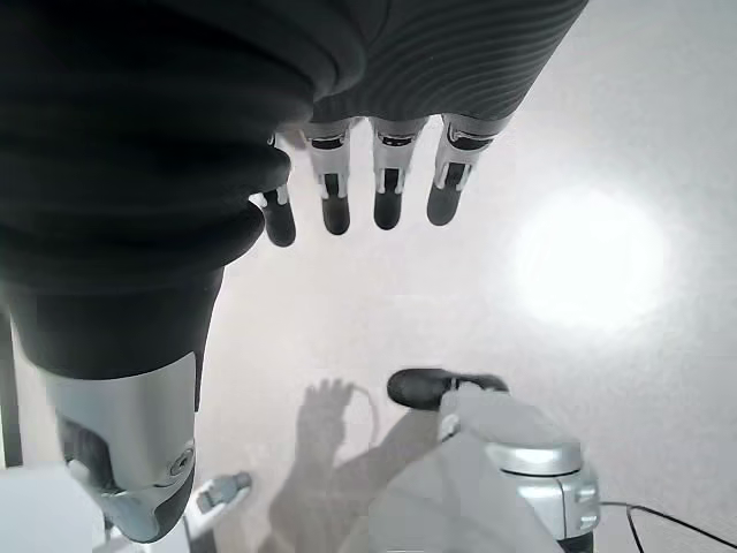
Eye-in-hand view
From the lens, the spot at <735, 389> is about 42 cm away.
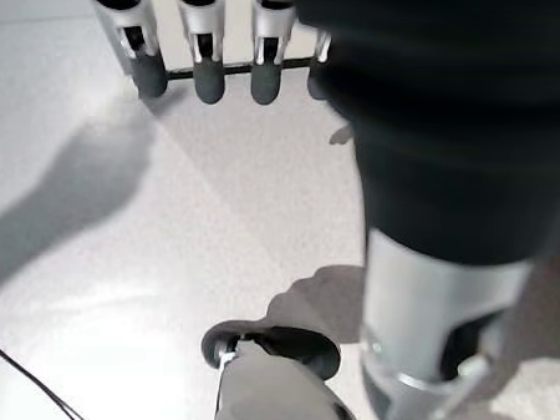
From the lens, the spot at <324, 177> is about 62 cm away.
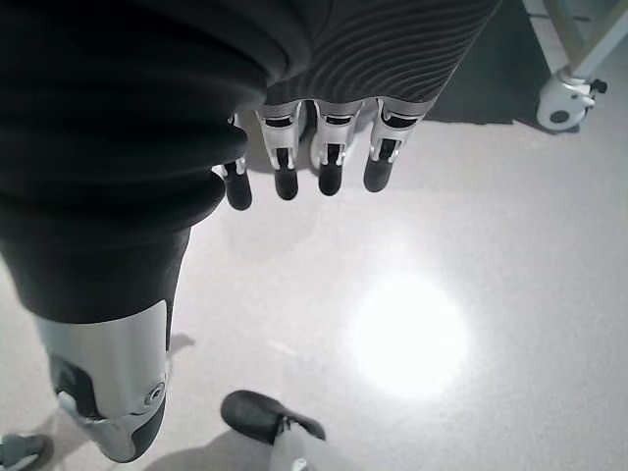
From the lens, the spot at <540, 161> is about 69 cm away.
